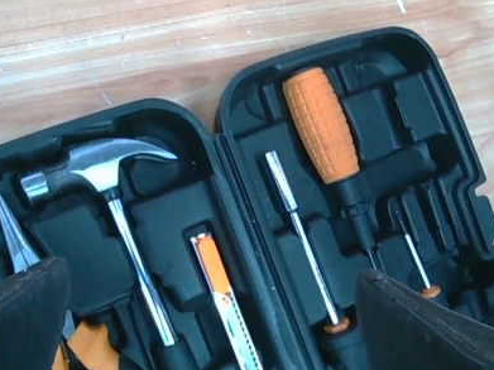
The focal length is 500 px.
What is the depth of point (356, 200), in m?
0.27
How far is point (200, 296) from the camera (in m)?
0.24
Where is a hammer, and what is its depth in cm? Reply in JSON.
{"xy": [91, 166], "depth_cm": 23.1}
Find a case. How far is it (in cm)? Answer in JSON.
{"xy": [422, 169], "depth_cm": 30.4}
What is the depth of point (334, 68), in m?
0.29
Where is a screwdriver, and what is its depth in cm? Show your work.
Location: (319, 115)
Endpoints: (299, 72), (376, 250)
Span in pixels = √((376 - 299)² + (250 - 72)²) = 194 px
Physical span ≈ 10.7 cm
Distance from the camera = focal length · physical span / span in pixels = 500 · 10.7 / 194 = 27.6 cm
